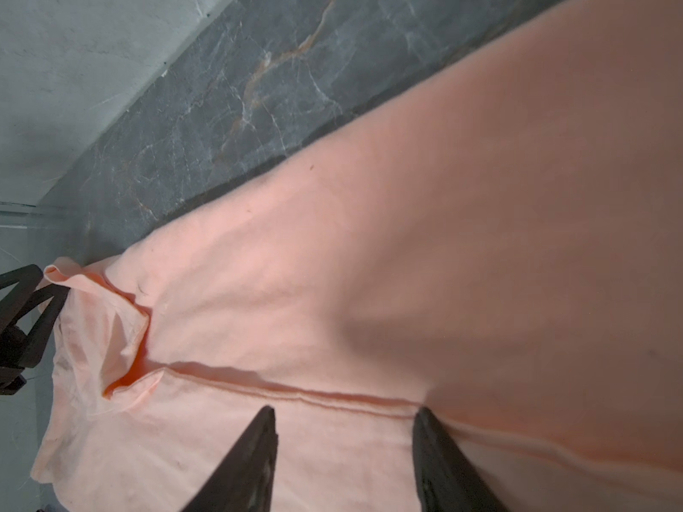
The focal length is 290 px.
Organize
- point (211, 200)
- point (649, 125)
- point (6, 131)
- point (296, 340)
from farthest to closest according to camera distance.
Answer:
1. point (6, 131)
2. point (211, 200)
3. point (296, 340)
4. point (649, 125)

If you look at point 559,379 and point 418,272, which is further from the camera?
point 418,272

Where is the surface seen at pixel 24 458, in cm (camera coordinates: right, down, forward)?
(-56.9, 34.2, 52.3)

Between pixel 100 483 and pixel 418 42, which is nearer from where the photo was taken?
pixel 418 42

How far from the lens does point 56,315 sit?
0.296m

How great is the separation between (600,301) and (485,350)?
0.102 ft

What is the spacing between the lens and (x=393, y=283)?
0.104 m

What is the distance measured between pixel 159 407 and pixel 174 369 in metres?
0.031

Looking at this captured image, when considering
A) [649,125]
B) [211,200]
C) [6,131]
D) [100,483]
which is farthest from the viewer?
[6,131]

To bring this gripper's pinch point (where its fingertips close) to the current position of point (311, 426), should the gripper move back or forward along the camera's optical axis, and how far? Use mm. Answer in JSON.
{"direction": "forward", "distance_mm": 31}

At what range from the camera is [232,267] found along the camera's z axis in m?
0.147

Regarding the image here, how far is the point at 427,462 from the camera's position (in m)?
0.078

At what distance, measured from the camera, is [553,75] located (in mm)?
76

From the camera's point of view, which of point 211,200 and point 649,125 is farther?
point 211,200

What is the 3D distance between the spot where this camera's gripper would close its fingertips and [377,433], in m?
0.022

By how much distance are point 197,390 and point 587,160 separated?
0.621 feet

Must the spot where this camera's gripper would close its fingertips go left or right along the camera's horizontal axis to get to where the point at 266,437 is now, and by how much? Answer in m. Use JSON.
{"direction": "left", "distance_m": 0.022}

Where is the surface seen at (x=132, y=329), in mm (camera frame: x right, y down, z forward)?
(-148, 49, 207)

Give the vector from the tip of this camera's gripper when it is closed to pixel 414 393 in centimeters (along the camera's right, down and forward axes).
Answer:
(2.5, -0.6, 0.6)

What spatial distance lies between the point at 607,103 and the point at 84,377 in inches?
15.31

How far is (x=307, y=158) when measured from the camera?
0.123m

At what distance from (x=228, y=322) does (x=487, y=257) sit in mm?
124

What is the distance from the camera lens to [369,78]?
108 millimetres

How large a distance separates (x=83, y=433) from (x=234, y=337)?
258 millimetres

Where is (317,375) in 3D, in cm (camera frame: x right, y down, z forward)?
(-1.0, 4.8, 12.3)

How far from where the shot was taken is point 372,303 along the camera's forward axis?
0.355 ft

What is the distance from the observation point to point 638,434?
6.7 cm
